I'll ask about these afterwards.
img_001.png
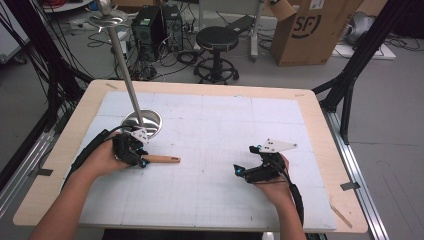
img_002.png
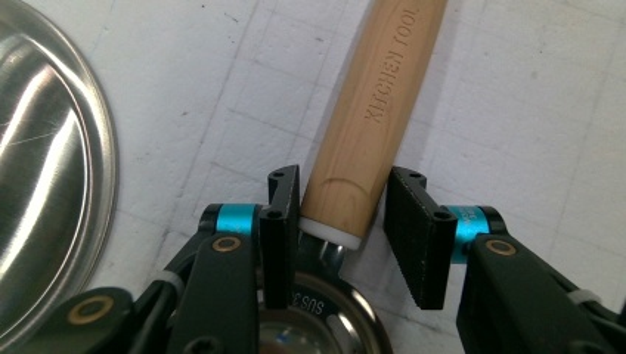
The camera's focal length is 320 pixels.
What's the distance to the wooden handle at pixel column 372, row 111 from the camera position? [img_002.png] Roughly 0.093 m.
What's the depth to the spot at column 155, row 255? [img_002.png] It's about 0.108 m away.
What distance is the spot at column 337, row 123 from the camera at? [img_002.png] Roughly 0.095 m.
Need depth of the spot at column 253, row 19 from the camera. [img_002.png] The depth is 0.115 m.
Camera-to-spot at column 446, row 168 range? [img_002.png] Approximately 0.110 m.
